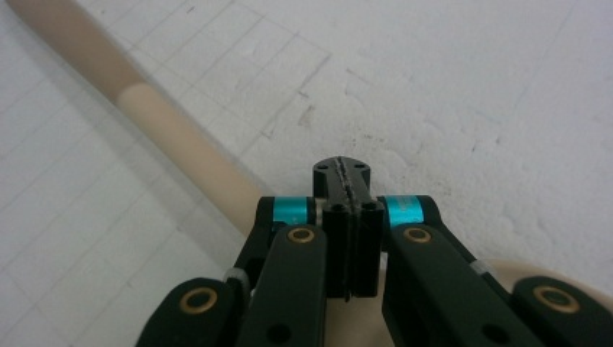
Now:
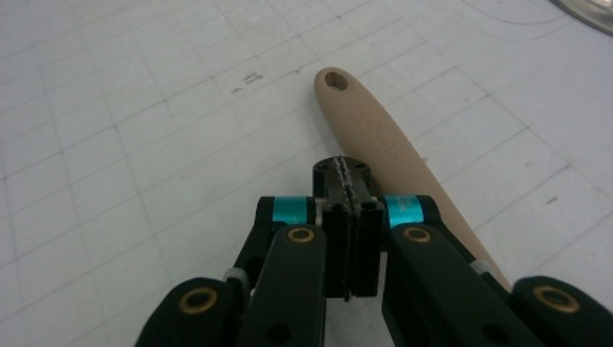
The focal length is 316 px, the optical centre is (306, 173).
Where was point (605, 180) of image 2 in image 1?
out of view
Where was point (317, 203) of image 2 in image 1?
on the gripper
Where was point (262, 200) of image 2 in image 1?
on the gripper
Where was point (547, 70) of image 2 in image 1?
out of view
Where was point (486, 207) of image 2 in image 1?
[140, 24]
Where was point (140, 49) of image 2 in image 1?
out of view
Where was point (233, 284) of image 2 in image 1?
on the gripper
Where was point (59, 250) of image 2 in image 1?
out of view
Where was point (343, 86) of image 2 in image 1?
out of view
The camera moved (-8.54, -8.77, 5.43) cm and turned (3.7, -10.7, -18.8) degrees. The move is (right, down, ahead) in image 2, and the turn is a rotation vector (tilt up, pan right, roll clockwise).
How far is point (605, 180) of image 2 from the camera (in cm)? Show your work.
In image 1: out of view, so can't triangulate
Estimated depth ≈ 10.7 cm
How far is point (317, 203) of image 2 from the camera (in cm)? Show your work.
In image 1: it moves with the camera, so can't triangulate
Estimated depth ≈ 8.2 cm
